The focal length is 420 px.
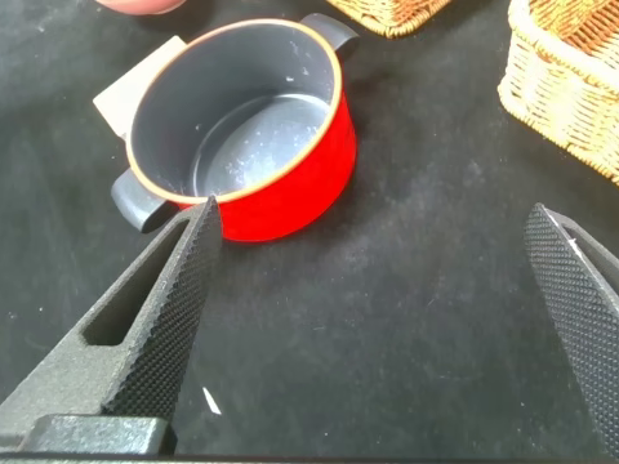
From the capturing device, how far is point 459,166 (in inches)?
10.86

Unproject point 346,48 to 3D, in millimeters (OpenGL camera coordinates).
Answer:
(25, 122, -277)

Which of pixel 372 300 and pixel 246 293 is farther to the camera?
pixel 246 293

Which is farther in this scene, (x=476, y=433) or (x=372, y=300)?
(x=372, y=300)

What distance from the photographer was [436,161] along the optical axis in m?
0.28

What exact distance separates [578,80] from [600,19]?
0.11 m

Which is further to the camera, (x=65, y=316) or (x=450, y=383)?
(x=65, y=316)

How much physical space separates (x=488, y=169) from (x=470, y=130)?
34mm

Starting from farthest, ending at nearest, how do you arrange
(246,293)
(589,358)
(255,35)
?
(255,35) → (246,293) → (589,358)

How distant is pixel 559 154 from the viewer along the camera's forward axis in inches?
10.18

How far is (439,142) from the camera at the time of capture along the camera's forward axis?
0.29 m

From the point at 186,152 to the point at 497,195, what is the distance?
236 mm

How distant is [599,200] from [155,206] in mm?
268

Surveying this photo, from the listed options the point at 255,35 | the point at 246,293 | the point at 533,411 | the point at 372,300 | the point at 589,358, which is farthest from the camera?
the point at 255,35

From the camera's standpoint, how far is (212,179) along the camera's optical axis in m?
0.34

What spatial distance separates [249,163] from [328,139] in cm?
10.4

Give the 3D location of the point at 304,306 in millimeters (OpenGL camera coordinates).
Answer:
(-2, -47, -266)

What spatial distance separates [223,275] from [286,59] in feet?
0.55

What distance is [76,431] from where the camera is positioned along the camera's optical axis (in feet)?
0.22

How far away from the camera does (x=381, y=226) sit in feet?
0.90

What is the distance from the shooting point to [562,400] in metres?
0.20

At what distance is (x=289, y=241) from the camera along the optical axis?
289mm

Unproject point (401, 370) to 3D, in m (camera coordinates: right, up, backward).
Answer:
(0.052, -0.078, -0.232)
